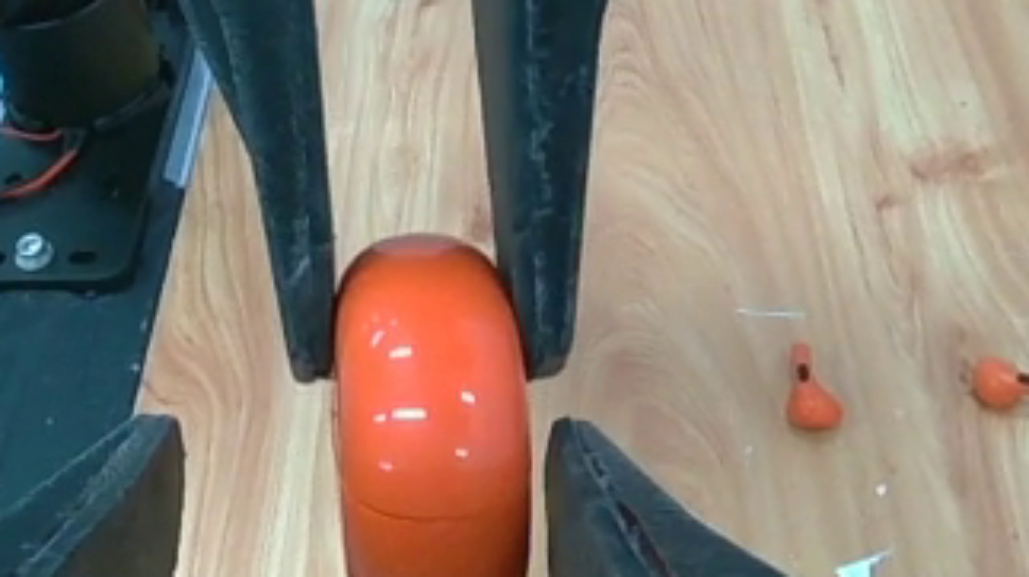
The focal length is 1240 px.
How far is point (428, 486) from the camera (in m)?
0.12
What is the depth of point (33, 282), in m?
0.45
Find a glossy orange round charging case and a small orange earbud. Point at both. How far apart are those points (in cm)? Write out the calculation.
Glossy orange round charging case: pixel (428, 358), depth ~ 12.6 cm
Small orange earbud: pixel (1001, 380), depth ~ 37.3 cm
Gap across the image ~ 17.8 cm
Depth gap = 37.3 - 12.6 = 24.7 cm
Distance = sqrt(gap across the image**2 + depth gap**2) = sqrt(17.8**2 + 24.7**2) = 30.4 cm
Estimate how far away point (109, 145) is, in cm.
48.5
